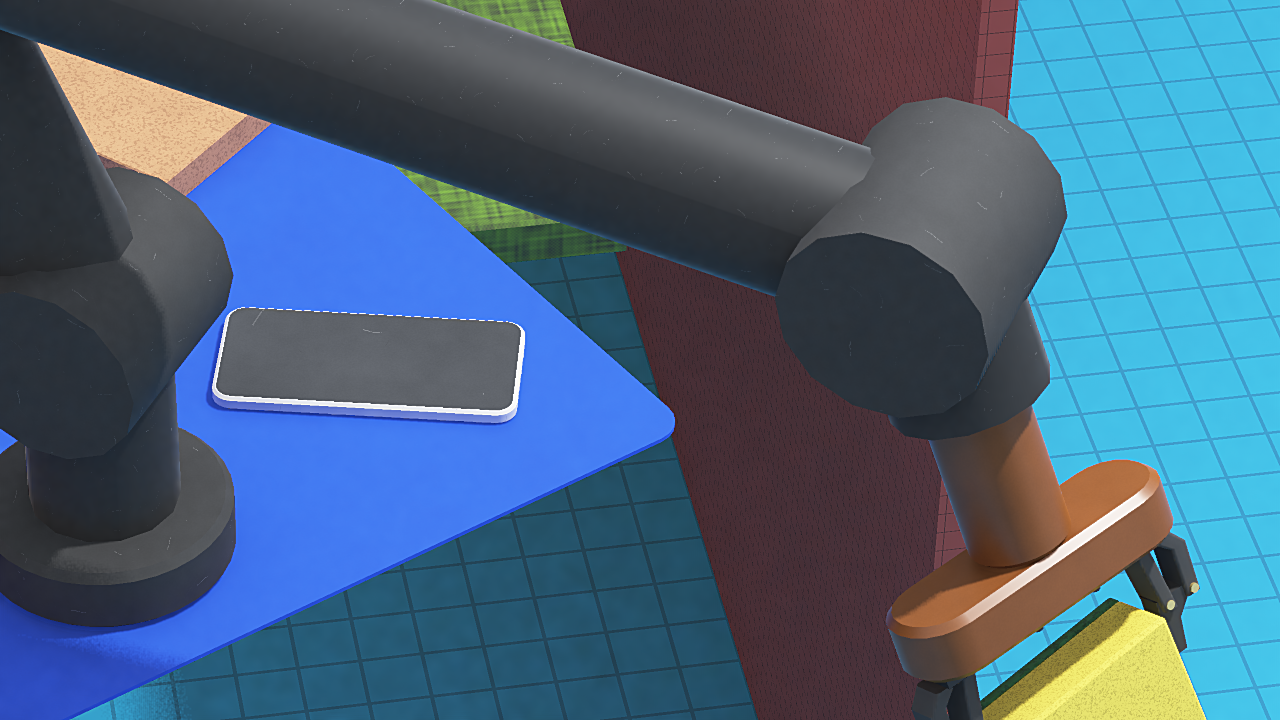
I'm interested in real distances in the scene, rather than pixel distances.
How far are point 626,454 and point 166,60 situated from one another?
0.414m

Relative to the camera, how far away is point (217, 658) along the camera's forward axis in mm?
3383

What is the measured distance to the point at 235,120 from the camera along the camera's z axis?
100.66 inches

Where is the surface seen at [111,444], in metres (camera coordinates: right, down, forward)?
(-0.246, 0.039, 2.199)

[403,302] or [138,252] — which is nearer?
[138,252]

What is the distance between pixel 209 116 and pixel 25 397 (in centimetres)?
39.0

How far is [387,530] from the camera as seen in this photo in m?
2.335

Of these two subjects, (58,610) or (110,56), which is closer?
(110,56)

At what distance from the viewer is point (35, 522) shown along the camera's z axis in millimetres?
2281

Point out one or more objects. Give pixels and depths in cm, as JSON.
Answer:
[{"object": "phone", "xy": [369, 365], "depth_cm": 241.9}]

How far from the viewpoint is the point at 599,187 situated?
6.638 ft

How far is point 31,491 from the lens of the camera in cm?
228.2

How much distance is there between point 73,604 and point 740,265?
16.79 inches

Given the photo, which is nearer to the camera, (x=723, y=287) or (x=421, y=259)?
(x=421, y=259)

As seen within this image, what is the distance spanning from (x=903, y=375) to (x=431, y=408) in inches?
17.69

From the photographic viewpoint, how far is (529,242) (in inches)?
99.97

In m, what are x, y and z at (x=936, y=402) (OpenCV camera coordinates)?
(0.126, 0.018, 2.004)

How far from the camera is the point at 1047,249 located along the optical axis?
2031mm
